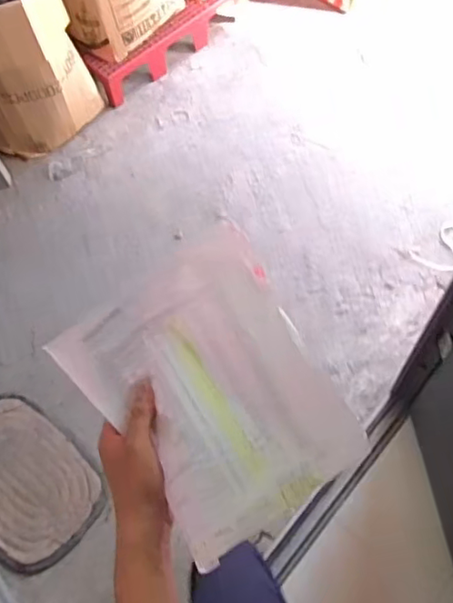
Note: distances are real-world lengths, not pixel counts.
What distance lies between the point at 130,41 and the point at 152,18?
0.123 meters

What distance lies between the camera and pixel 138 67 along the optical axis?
2207 mm

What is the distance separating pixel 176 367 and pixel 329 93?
188.5cm

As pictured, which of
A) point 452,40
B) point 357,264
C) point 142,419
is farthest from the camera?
point 452,40

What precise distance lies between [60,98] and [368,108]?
110.0cm

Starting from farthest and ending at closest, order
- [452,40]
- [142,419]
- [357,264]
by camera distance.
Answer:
[452,40]
[357,264]
[142,419]

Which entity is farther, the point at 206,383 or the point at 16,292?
the point at 16,292

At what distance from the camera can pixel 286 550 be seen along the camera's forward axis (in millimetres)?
1403

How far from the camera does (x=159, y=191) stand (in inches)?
80.87

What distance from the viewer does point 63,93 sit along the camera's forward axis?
1983 millimetres

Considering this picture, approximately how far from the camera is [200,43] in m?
2.335

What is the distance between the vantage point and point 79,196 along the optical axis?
203.7 cm

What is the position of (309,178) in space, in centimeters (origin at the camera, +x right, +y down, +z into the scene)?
(28.6, -42.5, 200.4)

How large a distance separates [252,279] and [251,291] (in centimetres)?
1.3

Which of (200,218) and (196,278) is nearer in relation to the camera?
(196,278)

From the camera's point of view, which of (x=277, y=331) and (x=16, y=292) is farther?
(x=16, y=292)

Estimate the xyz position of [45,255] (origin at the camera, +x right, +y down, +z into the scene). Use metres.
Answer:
(-0.593, -0.153, 1.945)

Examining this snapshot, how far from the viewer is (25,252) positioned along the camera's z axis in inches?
77.02

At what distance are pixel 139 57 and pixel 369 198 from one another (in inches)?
39.93

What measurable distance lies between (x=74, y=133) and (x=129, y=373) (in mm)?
1747

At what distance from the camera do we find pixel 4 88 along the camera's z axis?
5.900 ft

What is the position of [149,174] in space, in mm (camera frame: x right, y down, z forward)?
(-271, -451, 2080)

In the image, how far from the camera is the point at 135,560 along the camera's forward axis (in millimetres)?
516
